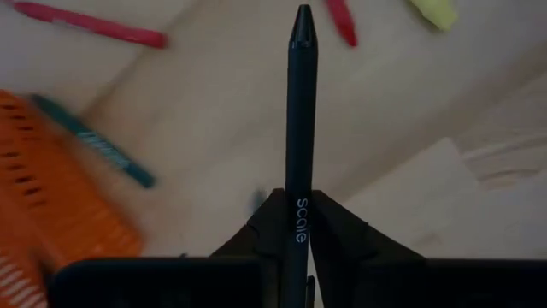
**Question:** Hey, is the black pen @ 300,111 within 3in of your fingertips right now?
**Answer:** yes

